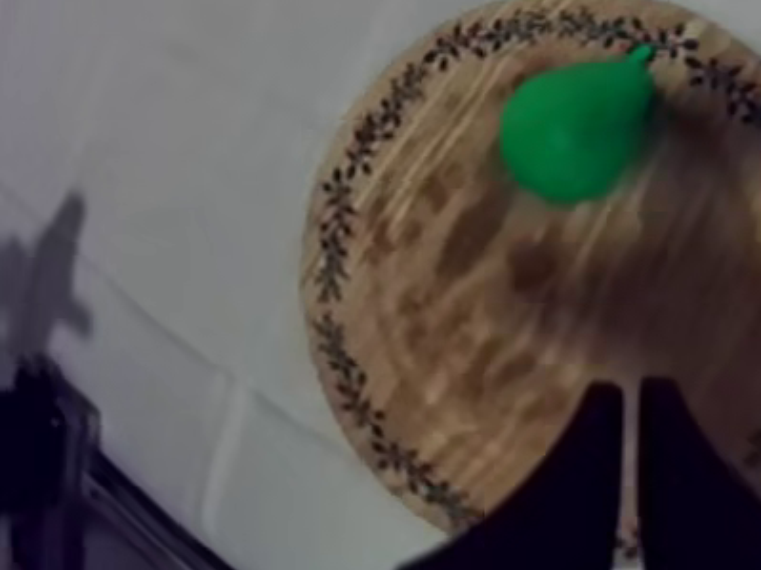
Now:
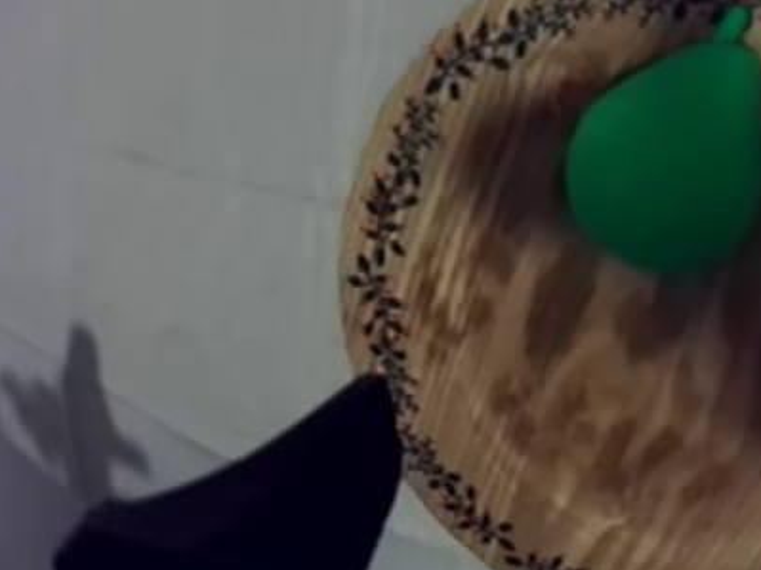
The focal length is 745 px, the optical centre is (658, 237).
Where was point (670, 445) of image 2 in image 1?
[524, 366]
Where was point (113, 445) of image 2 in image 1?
[63, 304]
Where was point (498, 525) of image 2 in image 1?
[374, 412]
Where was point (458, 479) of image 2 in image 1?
[354, 365]
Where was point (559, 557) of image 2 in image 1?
[415, 450]
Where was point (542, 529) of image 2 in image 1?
[408, 422]
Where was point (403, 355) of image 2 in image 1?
[344, 253]
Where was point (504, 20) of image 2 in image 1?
[492, 24]
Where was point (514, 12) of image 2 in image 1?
[499, 20]
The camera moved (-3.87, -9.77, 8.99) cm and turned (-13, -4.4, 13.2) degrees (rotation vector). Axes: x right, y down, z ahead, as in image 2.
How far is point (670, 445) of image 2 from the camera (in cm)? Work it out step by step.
In image 1: (524, 366)
Lens distortion: small
With the camera's turn undone = (524, 366) rotated by (13, 4.4, -13.2) degrees = (597, 217)
Disparity in y = 217 - 445 = -228 px
Pixels from centre = 217 - 237 = -20 px
Depth = (focal length * move down - pixels from centre * move ahead) / disparity = (745 * (-9.77) - (-20) * 8.99) / (-228) = (-7278.65 - (-179.8)) / (-228) = -7098.85 / (-228) = 31.1 cm
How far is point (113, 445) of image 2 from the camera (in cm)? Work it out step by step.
In image 1: (63, 304)
Lens distortion: too large to triangulate
Depth by eye: about 40.7 cm
